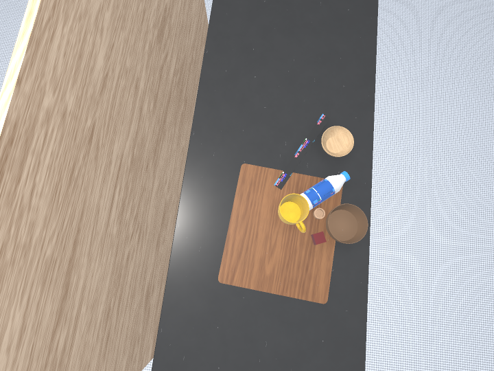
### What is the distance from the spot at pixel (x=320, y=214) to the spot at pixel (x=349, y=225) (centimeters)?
9.1

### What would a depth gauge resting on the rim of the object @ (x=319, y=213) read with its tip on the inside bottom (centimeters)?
1.1

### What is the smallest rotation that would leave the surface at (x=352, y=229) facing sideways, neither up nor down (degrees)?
90

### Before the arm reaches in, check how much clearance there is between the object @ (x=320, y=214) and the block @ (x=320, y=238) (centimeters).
3.8

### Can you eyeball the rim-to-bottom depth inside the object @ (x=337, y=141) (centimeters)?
3.5

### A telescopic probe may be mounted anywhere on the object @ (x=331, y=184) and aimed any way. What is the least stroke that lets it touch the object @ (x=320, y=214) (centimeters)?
1.0

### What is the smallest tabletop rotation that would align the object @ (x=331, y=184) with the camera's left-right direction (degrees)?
32

